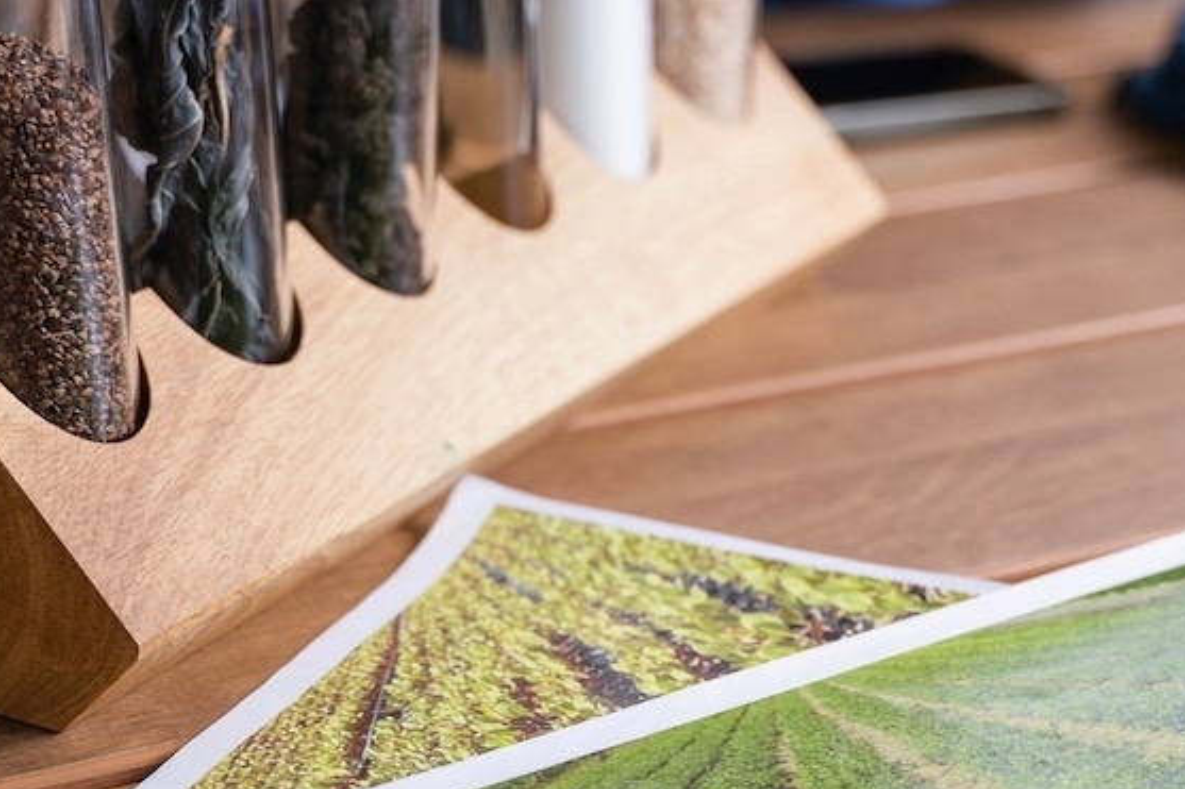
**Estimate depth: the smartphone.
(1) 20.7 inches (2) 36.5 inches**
2

